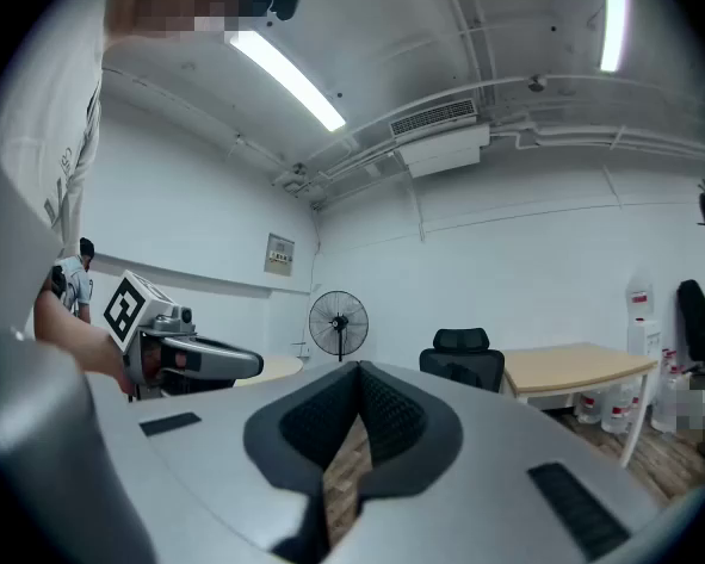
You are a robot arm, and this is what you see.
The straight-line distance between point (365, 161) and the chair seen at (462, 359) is 2.46 meters.
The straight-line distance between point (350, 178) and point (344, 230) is 0.87 meters.
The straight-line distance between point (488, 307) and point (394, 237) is 1.41 meters.
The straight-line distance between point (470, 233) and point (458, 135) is 1.06 meters.
